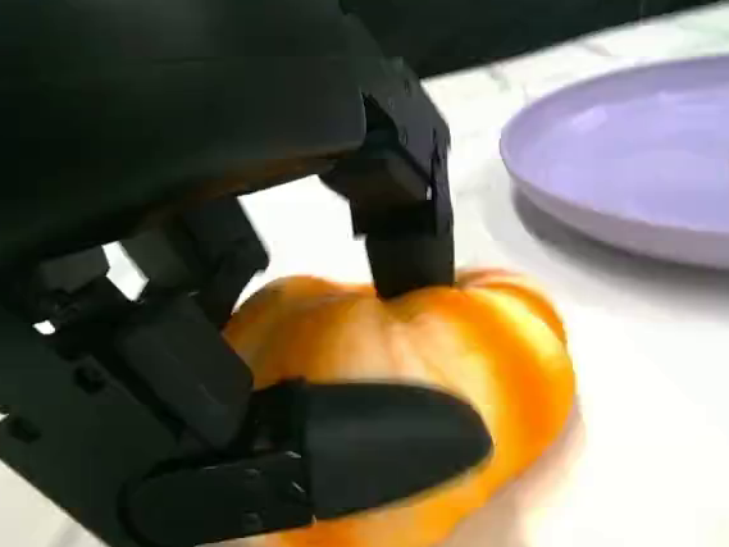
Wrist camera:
### Camera distance of the spot at pixel (721, 159) (inches)? Answer in JSON.
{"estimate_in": 9.7}

### As seen in the photo, which lies farther from the camera: the spot at pixel (450, 68) or the spot at pixel (675, 201)? Answer in JSON.
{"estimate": "spot at pixel (450, 68)"}

### Range to the spot at pixel (154, 437) (inches)? Answer in JSON.
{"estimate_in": 3.1}

### Camera distance of the spot at pixel (451, 53) (inches)? Answer in JSON.
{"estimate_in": 30.9}

### how far is the spot at pixel (450, 68) from the spot at pixel (678, 418) in real life
Measure in inches. Answer in JSON.
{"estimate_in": 29.7}

### I'd like the distance from the camera to the spot at pixel (577, 331). Measure in inches. Answer in JSON.
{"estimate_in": 6.9}

